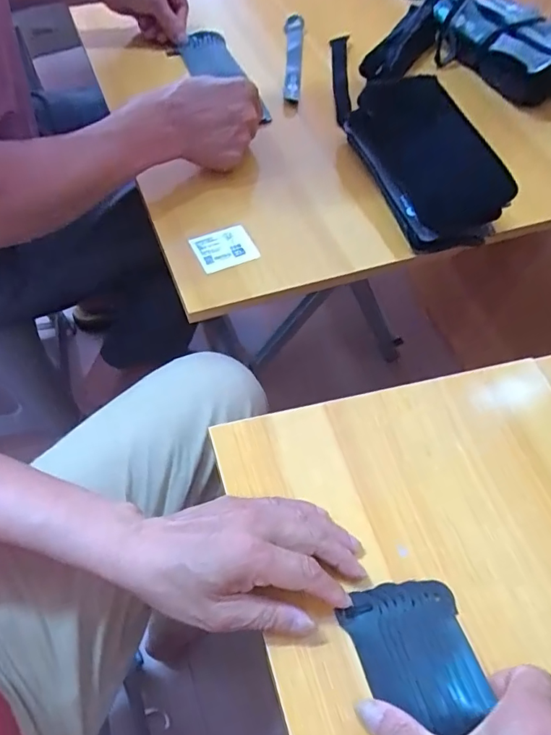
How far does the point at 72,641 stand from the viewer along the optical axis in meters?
0.361

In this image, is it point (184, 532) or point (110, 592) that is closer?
point (184, 532)

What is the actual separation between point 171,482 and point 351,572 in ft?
0.547

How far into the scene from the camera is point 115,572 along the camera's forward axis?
282mm

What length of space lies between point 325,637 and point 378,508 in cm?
10.3

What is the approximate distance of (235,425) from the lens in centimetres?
39.5

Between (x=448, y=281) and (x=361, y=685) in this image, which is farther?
(x=448, y=281)

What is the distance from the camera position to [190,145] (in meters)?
0.533

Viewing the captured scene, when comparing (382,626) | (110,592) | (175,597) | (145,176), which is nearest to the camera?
(175,597)

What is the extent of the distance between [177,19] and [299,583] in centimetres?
76.3

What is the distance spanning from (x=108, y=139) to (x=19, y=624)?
438mm

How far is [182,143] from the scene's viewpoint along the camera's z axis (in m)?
0.527

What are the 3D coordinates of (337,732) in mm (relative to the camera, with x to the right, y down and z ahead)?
(39, 231, 286)

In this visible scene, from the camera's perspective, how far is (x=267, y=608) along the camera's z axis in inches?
11.41

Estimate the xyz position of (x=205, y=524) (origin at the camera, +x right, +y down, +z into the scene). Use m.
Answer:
(-0.045, 0.102, 0.303)

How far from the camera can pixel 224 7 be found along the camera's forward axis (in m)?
0.898

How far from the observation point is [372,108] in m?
0.594

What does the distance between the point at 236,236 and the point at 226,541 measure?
341mm

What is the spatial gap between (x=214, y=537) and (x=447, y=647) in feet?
0.561

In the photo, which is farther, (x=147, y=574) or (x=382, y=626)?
(x=382, y=626)

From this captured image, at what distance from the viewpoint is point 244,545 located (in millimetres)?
280

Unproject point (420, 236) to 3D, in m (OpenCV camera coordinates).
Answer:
(0.140, -0.124, 0.518)

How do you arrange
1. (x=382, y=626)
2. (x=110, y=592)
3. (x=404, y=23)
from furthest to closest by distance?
1. (x=404, y=23)
2. (x=110, y=592)
3. (x=382, y=626)
